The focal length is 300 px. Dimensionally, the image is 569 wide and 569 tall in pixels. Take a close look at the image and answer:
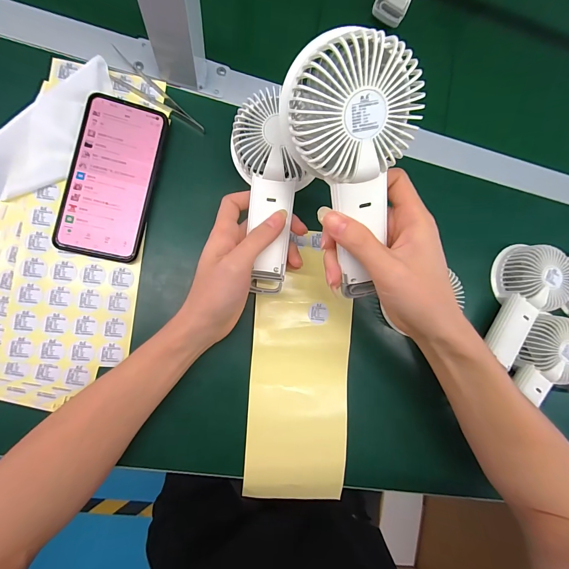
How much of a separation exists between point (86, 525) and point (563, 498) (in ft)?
4.471

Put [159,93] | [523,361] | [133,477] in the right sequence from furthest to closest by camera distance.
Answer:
[133,477] > [523,361] > [159,93]

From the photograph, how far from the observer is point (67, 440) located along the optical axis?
240mm

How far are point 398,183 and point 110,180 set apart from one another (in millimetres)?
270

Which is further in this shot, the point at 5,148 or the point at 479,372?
the point at 5,148

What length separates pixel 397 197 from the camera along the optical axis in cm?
22.6

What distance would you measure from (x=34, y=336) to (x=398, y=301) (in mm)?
331

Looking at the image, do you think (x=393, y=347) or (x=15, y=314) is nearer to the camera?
(x=15, y=314)

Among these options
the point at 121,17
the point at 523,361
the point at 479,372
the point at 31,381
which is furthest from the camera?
the point at 121,17

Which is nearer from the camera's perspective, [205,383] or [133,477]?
[205,383]

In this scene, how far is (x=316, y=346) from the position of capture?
0.335m

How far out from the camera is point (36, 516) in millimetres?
233

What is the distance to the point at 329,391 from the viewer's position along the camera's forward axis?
1.088 feet

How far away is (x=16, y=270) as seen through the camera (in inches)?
11.51

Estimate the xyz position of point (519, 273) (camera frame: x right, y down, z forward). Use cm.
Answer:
(29.1, -1.3, 37.6)

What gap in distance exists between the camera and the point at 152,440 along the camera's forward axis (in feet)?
0.960

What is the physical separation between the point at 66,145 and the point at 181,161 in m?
0.105

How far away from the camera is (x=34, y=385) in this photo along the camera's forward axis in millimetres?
288

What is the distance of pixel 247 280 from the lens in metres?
0.255

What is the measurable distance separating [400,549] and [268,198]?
146.9cm

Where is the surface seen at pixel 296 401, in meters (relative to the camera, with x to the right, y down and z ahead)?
(0.013, 0.127, 0.328)

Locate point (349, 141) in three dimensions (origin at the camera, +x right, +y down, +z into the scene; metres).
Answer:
(0.039, -0.086, 0.183)

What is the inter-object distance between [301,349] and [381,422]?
15.2 centimetres
